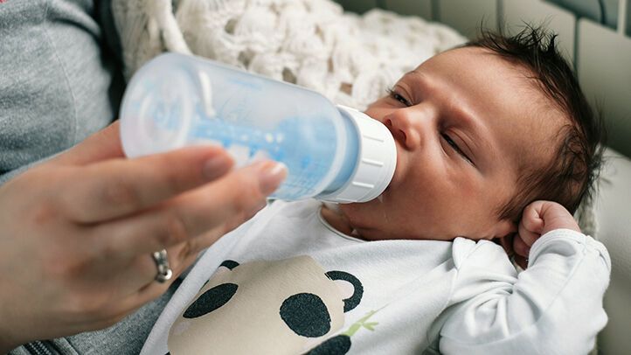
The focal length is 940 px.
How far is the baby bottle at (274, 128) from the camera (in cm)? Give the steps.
Edge pixels: (122, 98), (394, 173)
Physical size ≈ 10.4 cm
Size in pixels = √((394 − 122)² + (173 − 98)²) = 282 px
Distance = focal length × physical size / size in pixels = 940 × 10.4 / 282 = 34.7 cm
